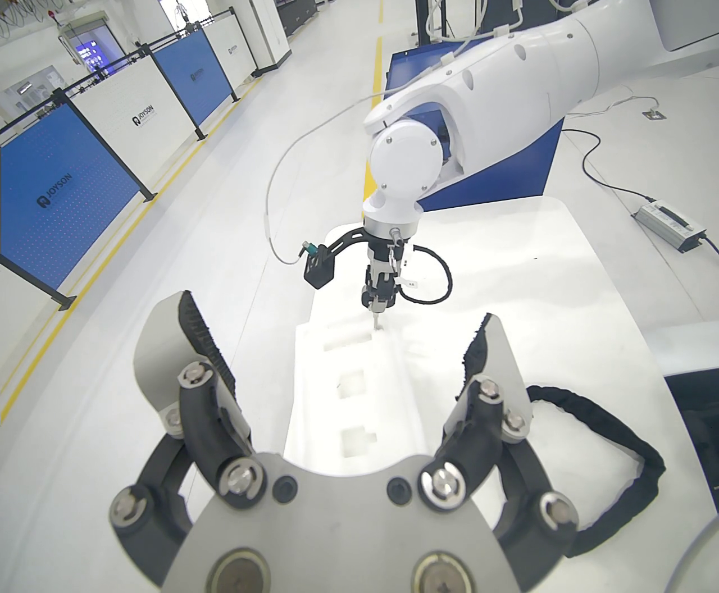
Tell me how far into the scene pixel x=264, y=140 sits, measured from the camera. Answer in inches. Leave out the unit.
118.2
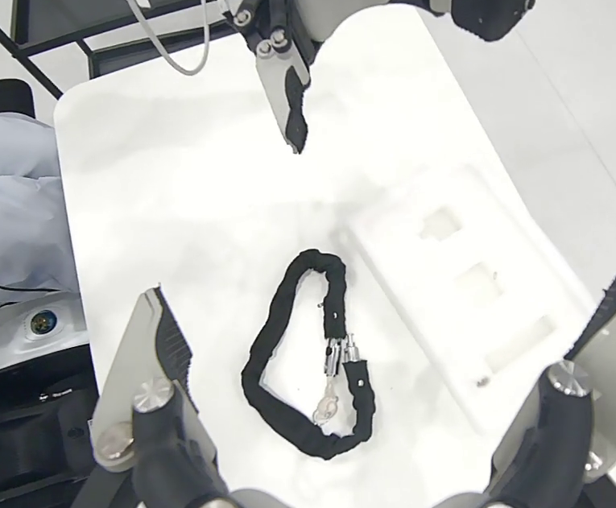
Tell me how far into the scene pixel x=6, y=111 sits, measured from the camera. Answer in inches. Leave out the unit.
33.1
